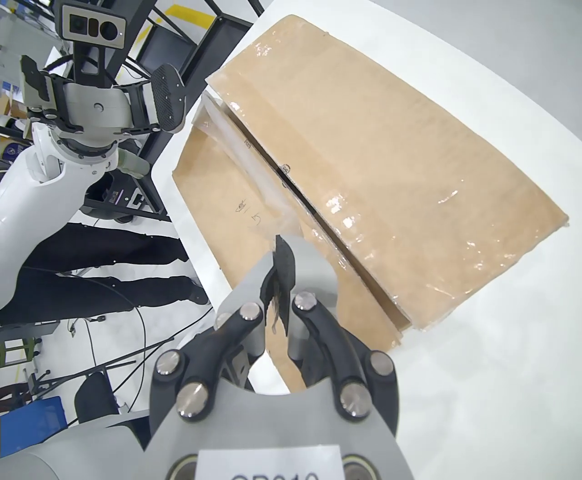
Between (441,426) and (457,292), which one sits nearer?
(457,292)

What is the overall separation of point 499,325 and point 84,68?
558mm

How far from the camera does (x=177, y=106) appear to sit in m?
0.213

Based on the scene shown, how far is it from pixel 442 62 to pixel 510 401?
0.454m

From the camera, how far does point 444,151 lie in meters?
0.151

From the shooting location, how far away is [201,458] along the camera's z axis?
0.149 ft

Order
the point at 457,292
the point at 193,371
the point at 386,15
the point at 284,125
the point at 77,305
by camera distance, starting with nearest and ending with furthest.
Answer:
1. the point at 193,371
2. the point at 457,292
3. the point at 284,125
4. the point at 386,15
5. the point at 77,305

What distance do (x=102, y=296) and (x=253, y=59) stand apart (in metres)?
0.886

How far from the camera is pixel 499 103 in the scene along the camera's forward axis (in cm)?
25.3

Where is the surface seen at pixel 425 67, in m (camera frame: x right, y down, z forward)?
(0.212, -0.256, 0.300)

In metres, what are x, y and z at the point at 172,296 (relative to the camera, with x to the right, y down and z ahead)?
(-0.516, 0.270, 1.014)

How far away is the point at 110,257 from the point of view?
0.814 m

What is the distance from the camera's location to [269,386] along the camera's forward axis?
14.89 inches

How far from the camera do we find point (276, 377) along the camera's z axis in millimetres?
374

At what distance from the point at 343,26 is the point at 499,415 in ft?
2.089

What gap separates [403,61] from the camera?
12.44 inches

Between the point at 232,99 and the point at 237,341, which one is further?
the point at 232,99

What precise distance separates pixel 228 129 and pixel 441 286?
0.798ft

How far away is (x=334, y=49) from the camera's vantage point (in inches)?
7.75

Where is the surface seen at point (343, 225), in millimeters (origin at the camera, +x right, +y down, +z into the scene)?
(47, -10, 170)

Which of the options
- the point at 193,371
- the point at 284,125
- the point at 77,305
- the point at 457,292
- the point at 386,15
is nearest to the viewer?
the point at 193,371

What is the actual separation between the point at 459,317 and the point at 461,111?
0.273 metres

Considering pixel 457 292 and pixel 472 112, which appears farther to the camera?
pixel 472 112
